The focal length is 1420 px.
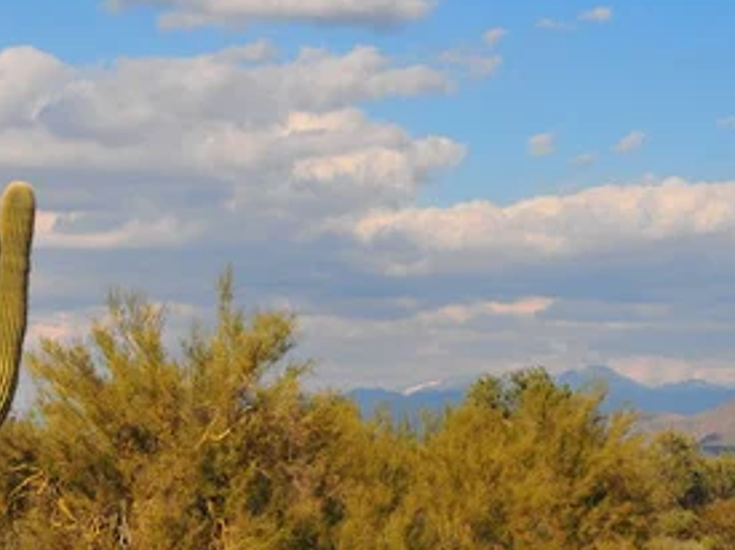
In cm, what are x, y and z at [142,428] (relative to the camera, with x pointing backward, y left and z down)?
(-1606, 253, 174)

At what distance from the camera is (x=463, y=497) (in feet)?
76.3

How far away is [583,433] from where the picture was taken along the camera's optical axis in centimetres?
2582

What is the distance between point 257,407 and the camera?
16260mm

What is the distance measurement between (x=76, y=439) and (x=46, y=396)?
0.68 metres

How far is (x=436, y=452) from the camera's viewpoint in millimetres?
25080

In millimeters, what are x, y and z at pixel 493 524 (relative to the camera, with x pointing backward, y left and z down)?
(-23010, -2056, 4092)

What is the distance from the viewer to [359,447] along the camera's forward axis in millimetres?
18252

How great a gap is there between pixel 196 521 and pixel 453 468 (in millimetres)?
9704

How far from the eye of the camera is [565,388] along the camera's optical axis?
28.3m

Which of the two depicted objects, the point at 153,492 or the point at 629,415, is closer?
the point at 153,492

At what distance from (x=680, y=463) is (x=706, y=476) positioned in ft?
3.97

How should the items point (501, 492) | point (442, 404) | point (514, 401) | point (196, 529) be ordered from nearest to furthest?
point (196, 529)
point (501, 492)
point (442, 404)
point (514, 401)

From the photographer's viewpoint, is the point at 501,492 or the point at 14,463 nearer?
the point at 14,463

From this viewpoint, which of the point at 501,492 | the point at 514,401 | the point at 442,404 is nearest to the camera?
the point at 501,492

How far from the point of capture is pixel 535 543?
23.3 metres

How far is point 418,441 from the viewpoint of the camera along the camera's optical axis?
87.2 feet

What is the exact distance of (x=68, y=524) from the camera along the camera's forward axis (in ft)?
52.5

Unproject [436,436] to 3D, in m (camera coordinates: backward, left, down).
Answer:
(-26.47, -1.31, 3.04)

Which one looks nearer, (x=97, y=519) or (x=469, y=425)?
(x=97, y=519)

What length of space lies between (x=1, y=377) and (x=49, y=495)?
14.6 feet

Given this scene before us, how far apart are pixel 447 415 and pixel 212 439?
1234 centimetres

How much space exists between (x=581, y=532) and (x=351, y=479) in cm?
838
